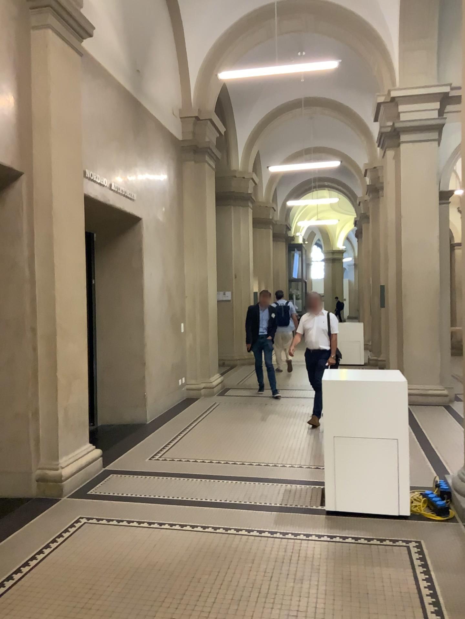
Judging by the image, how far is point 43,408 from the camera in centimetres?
434

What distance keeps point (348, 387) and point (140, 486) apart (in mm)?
1979

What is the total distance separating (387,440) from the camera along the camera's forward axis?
12.3ft

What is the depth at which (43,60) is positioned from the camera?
436 centimetres

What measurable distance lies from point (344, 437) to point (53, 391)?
2.41m

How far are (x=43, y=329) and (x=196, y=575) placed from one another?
2.34 m

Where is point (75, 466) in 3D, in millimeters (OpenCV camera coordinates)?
(-1409, 1479, 4664)

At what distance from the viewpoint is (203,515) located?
3.82 metres

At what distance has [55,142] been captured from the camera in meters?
4.39

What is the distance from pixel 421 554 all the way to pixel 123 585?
179 centimetres

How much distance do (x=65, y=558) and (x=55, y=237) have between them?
8.17 feet

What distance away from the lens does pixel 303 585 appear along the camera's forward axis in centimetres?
290

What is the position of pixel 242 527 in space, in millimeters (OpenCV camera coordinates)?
(75, 1569, 3615)

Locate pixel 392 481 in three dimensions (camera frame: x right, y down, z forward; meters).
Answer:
(1.16, 1.28, 3.72)

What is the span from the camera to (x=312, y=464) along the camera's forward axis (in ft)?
15.9

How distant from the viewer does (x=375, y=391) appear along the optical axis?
148 inches

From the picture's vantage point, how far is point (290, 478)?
4.53m
